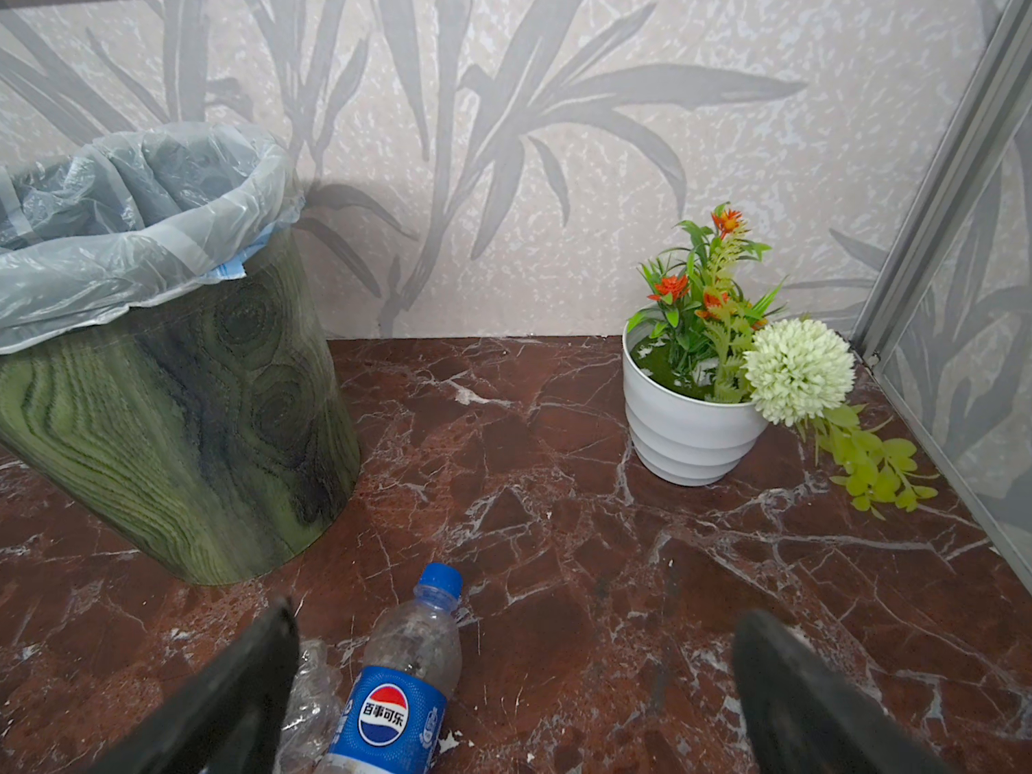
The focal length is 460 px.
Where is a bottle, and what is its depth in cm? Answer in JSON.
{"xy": [391, 720], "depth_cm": 25.3}
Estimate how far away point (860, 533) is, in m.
0.37
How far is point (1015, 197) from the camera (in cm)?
40.0
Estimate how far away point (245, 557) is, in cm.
36.4
